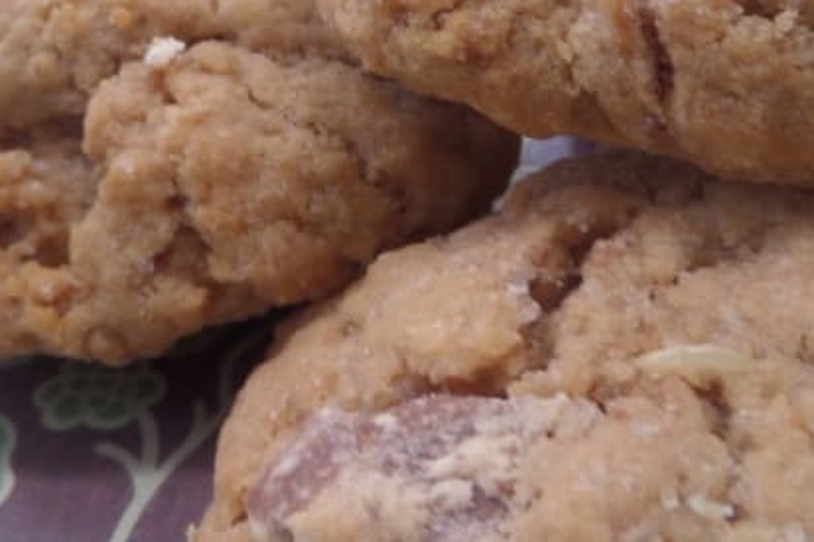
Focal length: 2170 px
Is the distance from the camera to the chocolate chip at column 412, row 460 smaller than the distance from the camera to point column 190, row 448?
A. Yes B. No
A. Yes
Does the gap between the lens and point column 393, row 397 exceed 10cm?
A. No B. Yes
B. Yes
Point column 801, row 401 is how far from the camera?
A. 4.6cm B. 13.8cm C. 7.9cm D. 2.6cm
B. 13.8cm
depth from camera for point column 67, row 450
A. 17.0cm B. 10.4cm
A. 17.0cm
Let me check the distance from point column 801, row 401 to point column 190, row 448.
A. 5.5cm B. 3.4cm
A. 5.5cm
